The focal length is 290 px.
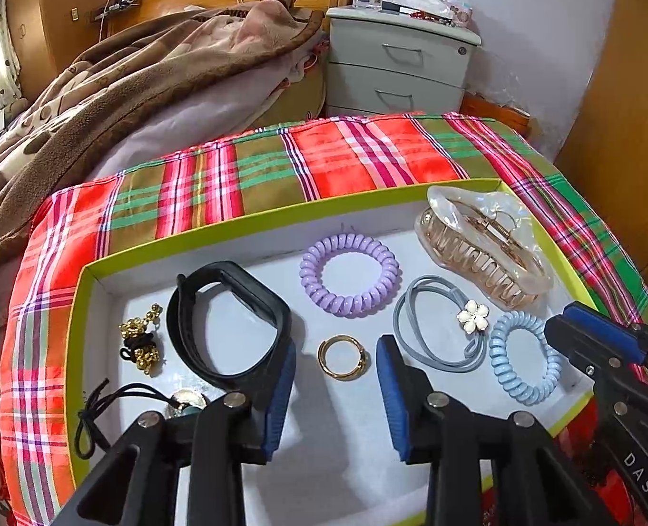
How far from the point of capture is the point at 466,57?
0.543 meters

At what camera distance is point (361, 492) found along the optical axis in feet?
0.314

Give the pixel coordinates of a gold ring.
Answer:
[341, 356]

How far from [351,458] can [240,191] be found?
177mm

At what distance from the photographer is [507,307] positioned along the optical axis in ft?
0.478

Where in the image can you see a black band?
(230, 322)

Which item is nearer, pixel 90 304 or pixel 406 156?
pixel 90 304

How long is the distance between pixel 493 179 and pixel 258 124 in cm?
50.7

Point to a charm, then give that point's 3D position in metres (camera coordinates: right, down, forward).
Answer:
(188,397), at (-0.064, 0.063, 0.117)

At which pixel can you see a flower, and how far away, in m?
(439, 327), 0.143 m

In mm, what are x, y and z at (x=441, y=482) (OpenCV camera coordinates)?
(25, 48, 46)

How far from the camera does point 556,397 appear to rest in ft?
0.373

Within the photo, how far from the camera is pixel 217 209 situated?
0.187 meters

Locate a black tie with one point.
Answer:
(142, 339)

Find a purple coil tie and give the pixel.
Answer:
(349,282)

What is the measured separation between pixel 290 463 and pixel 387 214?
0.142 metres

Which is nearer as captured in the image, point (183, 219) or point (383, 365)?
point (383, 365)

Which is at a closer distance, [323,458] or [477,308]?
[323,458]

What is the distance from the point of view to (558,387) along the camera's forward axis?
11.7 centimetres

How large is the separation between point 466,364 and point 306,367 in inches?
3.15

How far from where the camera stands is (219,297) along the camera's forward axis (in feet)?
0.493

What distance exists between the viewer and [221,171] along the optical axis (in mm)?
212

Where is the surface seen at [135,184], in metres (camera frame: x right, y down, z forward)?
(-0.159, -0.066, 0.204)
